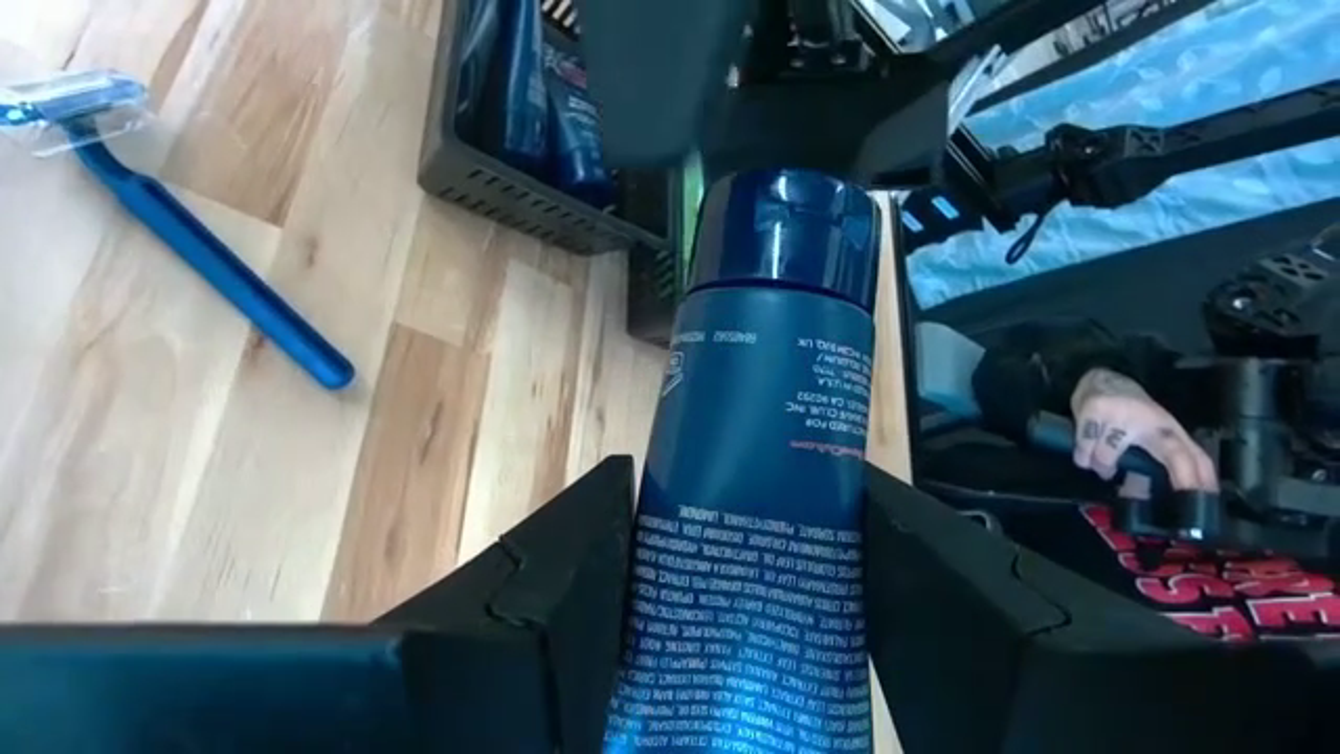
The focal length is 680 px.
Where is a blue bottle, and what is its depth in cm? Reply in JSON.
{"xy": [742, 671], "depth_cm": 8.2}
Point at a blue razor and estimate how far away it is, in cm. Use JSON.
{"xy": [68, 101], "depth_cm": 19.2}
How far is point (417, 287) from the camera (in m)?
0.272
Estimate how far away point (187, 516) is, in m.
0.200
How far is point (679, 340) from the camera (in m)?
0.101
